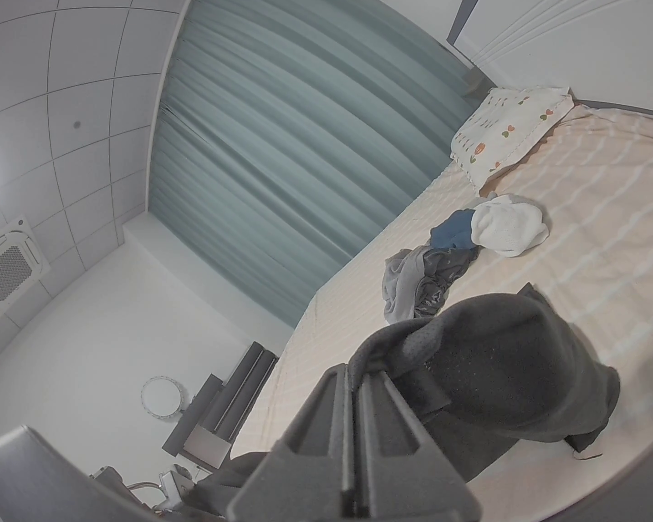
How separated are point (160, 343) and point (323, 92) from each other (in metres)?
3.250

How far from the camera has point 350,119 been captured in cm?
147.7

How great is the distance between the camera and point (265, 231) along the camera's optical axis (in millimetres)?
2397

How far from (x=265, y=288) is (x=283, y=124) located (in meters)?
1.973

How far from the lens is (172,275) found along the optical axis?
2.806 metres

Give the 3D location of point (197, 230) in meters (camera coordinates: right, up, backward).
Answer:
(-1.649, 0.361, -2.819)

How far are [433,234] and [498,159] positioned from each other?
322 mm

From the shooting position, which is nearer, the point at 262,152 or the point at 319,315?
the point at 319,315

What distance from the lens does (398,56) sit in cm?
112.7

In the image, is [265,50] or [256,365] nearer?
[265,50]

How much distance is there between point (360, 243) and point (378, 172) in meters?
0.669

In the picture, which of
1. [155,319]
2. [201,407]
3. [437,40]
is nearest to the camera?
[437,40]

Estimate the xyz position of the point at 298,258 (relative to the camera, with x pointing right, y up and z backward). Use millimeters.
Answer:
(-297, 27, -2457)

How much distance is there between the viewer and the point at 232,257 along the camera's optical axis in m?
2.870

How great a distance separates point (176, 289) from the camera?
2.960m

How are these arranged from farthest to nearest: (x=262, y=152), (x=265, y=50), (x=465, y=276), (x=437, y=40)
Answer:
(x=262, y=152) > (x=265, y=50) > (x=437, y=40) > (x=465, y=276)

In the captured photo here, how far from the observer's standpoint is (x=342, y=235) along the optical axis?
2.097 metres

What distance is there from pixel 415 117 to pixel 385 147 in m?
0.294

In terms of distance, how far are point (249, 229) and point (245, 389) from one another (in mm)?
1850

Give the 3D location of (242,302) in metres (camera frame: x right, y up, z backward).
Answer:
(-1.140, -0.573, -3.129)

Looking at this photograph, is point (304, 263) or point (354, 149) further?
point (304, 263)

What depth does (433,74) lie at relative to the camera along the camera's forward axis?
1.120m

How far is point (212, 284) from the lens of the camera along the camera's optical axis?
303.8cm
